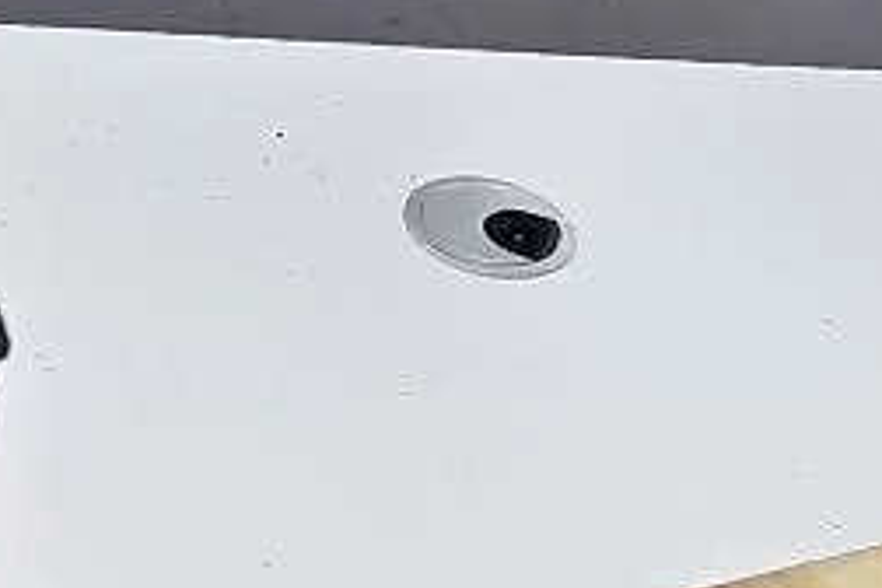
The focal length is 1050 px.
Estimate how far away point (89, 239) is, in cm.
31.0
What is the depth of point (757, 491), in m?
0.29
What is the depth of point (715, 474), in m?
0.29
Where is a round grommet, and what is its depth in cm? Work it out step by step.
Location: (481, 225)
Edges: (403, 213), (575, 242)
Span in the image = sqrt((575 - 403)**2 + (242 - 213)**2) = 174 px
Actual span ~ 6.0 cm
Depth = focal length * actual span / span in the image = 1050 * 6.0 / 174 = 36.2 cm
